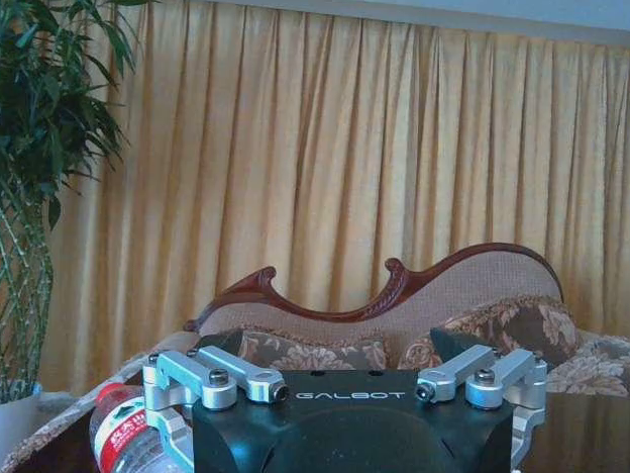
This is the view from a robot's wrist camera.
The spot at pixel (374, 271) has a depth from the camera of 2.29 m.
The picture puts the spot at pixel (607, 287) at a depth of 2.41 m.
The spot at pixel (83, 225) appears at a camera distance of 2.21 m.
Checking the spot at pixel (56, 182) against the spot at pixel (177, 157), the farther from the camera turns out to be the spot at pixel (177, 157).
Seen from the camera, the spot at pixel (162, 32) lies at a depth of 2.28 m.
